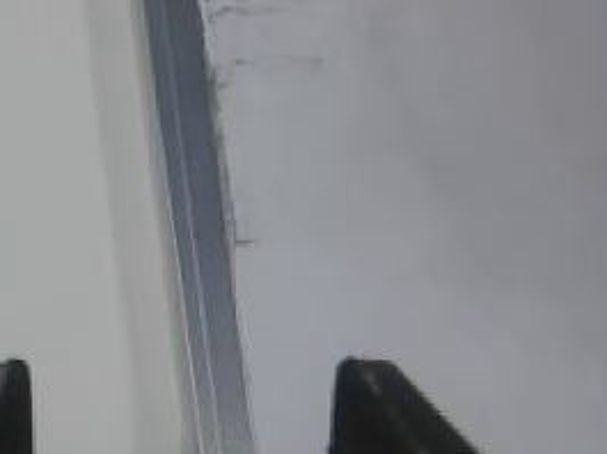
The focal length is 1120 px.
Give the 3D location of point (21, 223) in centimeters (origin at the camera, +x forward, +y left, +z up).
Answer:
(32.5, 8.2, 0.1)

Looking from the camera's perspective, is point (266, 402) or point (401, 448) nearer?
point (401, 448)

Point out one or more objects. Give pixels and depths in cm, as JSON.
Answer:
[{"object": "blackboard", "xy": [530, 92], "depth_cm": 34.8}]

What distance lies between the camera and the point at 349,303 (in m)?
0.339

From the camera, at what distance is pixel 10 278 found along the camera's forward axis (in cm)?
32.5

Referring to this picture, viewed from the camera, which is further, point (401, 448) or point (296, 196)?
point (296, 196)

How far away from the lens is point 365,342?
1.120 feet

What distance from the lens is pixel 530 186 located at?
35.0 cm

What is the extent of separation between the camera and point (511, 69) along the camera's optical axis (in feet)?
1.136

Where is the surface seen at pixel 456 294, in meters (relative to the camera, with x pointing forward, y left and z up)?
(0.347, -0.045, -0.020)

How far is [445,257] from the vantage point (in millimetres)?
345

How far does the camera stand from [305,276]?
13.23 inches

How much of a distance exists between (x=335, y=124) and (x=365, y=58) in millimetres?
22

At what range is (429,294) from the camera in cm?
34.5

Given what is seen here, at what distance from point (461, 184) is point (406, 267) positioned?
0.030 m

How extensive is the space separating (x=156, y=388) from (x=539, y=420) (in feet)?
0.377

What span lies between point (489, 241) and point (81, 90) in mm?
130
